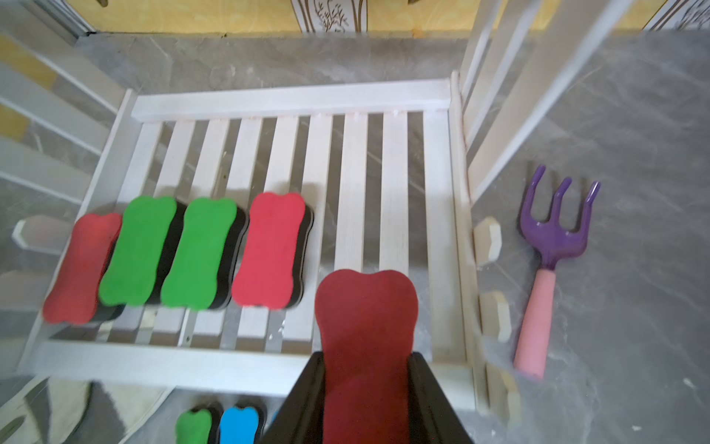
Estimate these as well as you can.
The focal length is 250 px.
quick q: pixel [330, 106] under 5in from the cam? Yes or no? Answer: no
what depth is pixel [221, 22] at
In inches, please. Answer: Somewhere near 18.0in.
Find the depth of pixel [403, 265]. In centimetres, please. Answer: That's 16.6cm.
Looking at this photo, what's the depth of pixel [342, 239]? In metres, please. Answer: Somewhere near 0.177m.
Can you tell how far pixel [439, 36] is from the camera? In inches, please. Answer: Looks like 16.3in.
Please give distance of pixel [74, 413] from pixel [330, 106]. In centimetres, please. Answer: Roughly 41.1cm.
